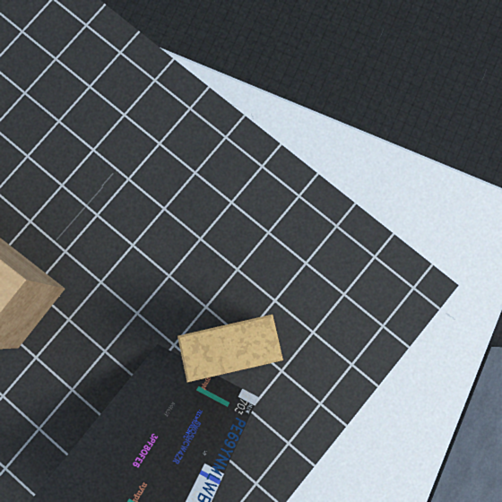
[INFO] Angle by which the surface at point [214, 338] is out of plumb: 90°
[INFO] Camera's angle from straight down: 8°
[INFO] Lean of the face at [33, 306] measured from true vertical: 0°
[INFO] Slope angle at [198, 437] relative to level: 57°
